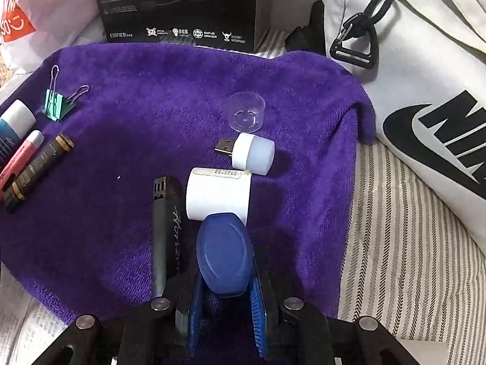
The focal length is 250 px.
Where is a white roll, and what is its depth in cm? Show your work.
Pixel: (213, 191)
Opposite edges: (186, 192), (249, 198)
Span in pixels = sqrt((249 - 186)^2 + (198 - 192)^2) = 63 px
Real span ≈ 3.1 cm
Depth = focal length * real span / span in pixels = 250 * 3.1 / 63 = 12.3 cm
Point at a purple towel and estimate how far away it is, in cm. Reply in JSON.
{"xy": [149, 119], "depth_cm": 18.2}
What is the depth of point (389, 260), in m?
0.129
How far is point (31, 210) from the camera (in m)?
0.144
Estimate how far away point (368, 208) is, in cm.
14.7
